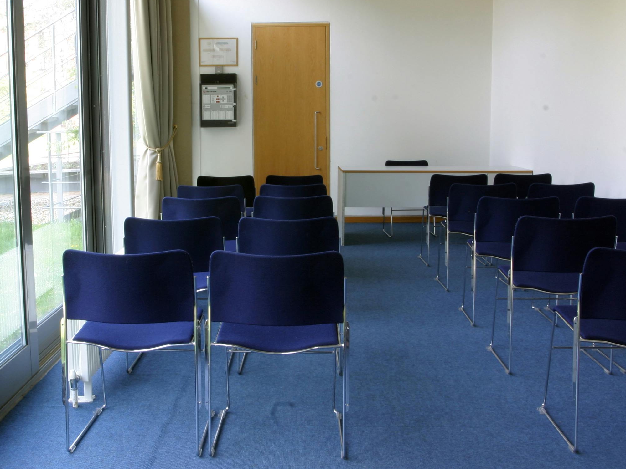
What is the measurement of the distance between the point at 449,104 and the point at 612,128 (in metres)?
3.05

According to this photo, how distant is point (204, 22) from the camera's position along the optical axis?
7666mm

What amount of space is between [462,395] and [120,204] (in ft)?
9.11

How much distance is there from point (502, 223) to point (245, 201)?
2.20 metres

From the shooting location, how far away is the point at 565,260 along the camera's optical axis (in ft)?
10.4

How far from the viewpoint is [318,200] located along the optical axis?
4097mm

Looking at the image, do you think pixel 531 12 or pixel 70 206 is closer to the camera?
pixel 70 206

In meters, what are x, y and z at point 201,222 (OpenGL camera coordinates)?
(-0.55, 0.06, -3.14)

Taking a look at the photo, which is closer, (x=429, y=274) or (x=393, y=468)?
(x=393, y=468)

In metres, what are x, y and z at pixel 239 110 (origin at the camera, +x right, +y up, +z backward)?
(-0.91, 1.53, -7.83)

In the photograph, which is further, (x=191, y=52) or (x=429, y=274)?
(x=191, y=52)

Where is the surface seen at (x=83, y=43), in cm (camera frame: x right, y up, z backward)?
(-151, 126, -412)

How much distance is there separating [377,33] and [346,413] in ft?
19.7

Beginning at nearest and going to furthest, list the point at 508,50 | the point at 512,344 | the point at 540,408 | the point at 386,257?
the point at 540,408 < the point at 512,344 < the point at 386,257 < the point at 508,50

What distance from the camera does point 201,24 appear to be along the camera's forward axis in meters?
7.67

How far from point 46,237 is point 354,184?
3555 millimetres

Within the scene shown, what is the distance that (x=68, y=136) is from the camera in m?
3.89

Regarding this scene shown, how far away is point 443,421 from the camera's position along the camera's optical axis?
277cm

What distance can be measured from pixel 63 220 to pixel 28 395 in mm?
1218

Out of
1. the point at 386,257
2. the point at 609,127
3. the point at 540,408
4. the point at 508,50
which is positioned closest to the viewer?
the point at 540,408

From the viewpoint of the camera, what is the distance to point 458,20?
7.82 metres

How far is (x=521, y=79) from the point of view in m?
6.96

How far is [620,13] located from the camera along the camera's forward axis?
4.92 metres
